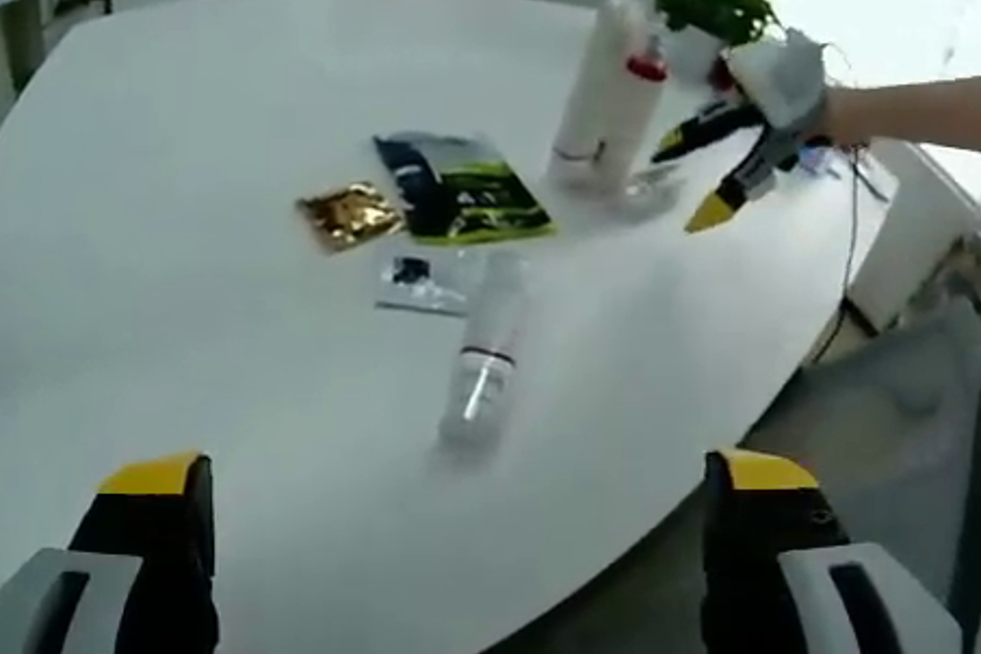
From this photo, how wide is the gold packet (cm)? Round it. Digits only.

6

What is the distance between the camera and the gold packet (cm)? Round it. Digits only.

33

